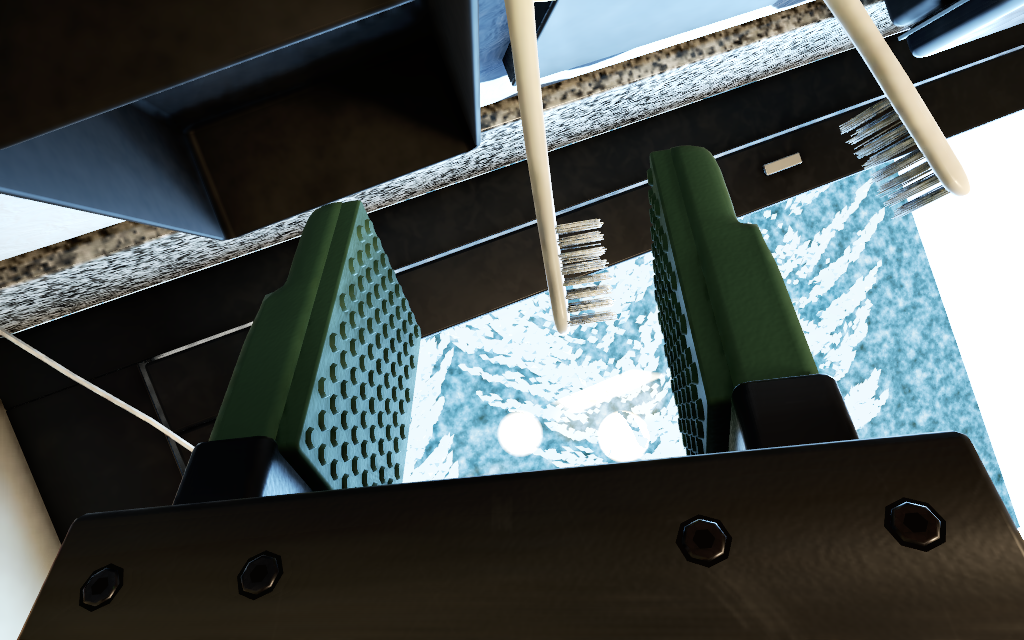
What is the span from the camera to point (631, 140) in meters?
0.923

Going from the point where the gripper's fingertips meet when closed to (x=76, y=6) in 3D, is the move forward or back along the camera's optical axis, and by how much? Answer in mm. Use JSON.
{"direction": "forward", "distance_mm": 69}

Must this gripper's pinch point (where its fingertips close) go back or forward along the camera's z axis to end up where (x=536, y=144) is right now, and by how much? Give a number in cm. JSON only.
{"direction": "forward", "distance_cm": 3.7}

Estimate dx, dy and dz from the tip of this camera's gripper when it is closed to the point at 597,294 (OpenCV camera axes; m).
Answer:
(0.020, 0.006, 0.040)

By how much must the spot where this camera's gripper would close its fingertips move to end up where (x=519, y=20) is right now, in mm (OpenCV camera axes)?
(0, -60, 34)

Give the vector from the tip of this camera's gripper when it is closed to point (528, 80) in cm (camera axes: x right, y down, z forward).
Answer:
(0.2, -4.6, 3.5)

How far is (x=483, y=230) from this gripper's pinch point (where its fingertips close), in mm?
759

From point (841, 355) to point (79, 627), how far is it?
892.3 cm

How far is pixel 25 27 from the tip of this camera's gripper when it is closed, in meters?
0.178

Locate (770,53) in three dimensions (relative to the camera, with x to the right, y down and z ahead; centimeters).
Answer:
(31.0, -31.9, 80.3)

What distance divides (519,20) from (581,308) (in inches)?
2.85

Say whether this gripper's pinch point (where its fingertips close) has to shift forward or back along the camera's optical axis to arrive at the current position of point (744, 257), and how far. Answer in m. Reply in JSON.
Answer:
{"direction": "back", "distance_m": 0.039}

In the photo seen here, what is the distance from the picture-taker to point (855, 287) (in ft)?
28.290

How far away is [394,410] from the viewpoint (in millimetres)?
124

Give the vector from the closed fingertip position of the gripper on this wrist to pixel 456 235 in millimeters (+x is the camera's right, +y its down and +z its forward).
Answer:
(-74, -97, 744)

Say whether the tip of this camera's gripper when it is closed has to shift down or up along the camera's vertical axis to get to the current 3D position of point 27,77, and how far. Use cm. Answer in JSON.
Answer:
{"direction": "up", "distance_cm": 6.0}

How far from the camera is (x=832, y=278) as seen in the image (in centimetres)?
833.3

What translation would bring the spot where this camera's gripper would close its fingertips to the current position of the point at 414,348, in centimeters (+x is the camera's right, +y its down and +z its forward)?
(-2.2, 1.9, 1.0)

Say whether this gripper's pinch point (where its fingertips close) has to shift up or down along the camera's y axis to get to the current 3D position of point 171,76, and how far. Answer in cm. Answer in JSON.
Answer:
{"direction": "up", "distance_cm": 6.0}
